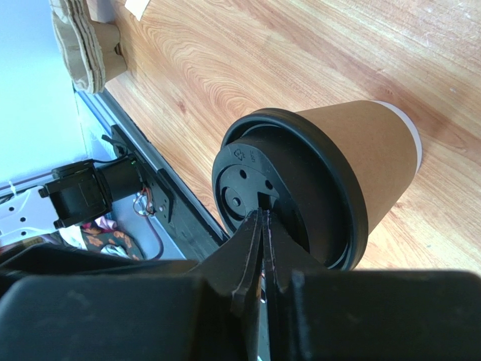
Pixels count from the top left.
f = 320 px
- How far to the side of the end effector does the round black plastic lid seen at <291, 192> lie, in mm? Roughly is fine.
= right: 11
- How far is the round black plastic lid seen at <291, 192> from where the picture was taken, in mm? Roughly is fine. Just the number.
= 121
